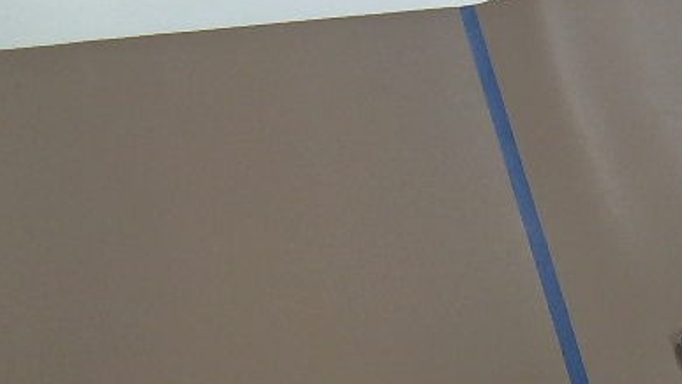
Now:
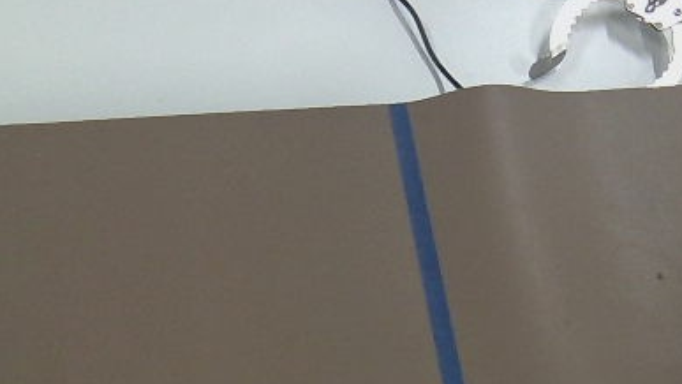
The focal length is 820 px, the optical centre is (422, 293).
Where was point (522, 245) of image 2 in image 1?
[579, 114]
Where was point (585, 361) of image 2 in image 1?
[636, 202]
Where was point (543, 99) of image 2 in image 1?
out of view
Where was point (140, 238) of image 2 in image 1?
[275, 118]
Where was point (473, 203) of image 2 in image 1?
[536, 82]
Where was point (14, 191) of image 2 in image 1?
[174, 84]
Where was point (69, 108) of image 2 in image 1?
[182, 34]
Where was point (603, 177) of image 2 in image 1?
[642, 57]
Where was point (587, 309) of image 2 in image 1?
[635, 162]
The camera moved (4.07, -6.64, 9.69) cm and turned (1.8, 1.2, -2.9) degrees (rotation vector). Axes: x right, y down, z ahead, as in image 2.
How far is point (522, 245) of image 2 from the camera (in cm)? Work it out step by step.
Same point in image 1: (579, 114)
Lens distortion: small
With the camera's turn undone = (579, 114) rotated by (-1.8, -1.2, 2.9) degrees = (568, 149)
Disparity in y = 149 - 245 = -96 px
Pixels from centre = 149 - 293 = -144 px
Depth = (focal length * move down - pixels from centre * move ahead) / disparity = (820 * (-6.64) - (-144) * 9.69) / (-96) = (-5444.8 - (-1395.36)) / (-96) = -4049.44 / (-96) = 42.2 cm
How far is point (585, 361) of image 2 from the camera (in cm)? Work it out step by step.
Same point in image 1: (636, 202)
Lens distortion: small
With the camera's turn undone = (636, 202) rotated by (-1.8, -1.2, 2.9) degrees = (621, 239)
Disparity in y = 239 - 361 = -122 px
Pixels from centre = 239 - 293 = -54 px
Depth = (focal length * move down - pixels from centre * move ahead) / disparity = (820 * (-6.64) - (-54) * 9.69) / (-122) = (-5444.8 - (-523.26)) / (-122) = -4921.54 / (-122) = 40.3 cm
